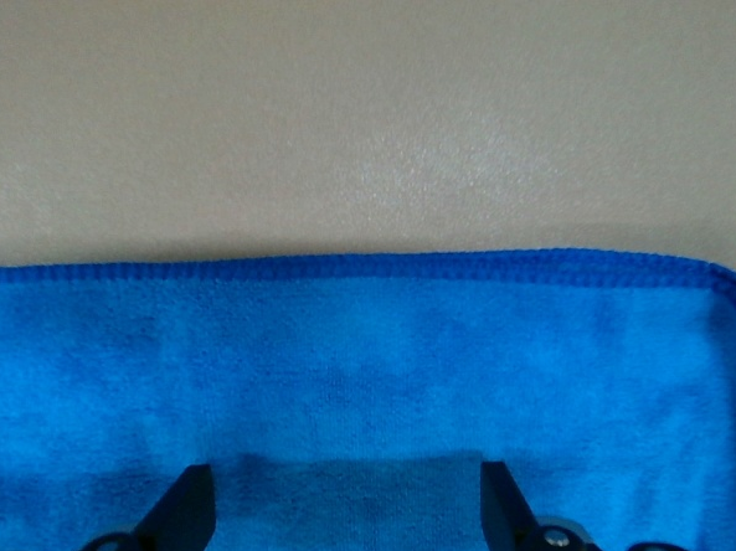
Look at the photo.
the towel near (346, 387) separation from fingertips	36 millimetres
